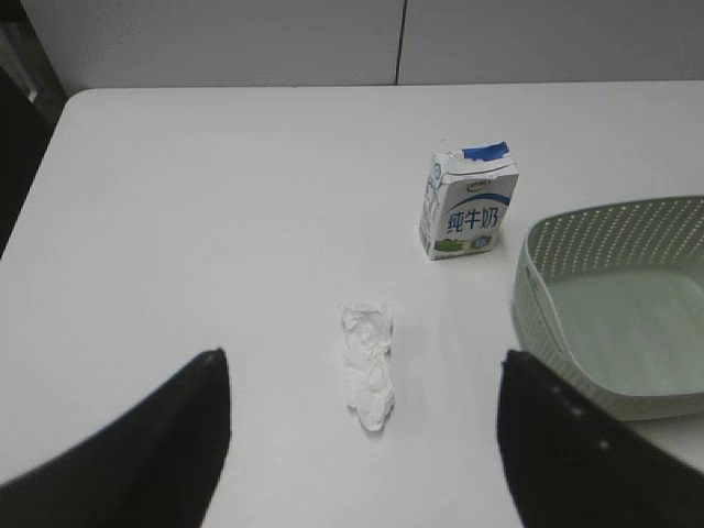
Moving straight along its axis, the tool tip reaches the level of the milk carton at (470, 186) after 32.7 centimetres.
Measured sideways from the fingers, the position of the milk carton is 9.1 centimetres right.
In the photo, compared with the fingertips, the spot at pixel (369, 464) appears lower.
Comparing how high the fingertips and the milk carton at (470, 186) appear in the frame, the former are lower.
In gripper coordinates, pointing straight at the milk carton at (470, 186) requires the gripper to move down.
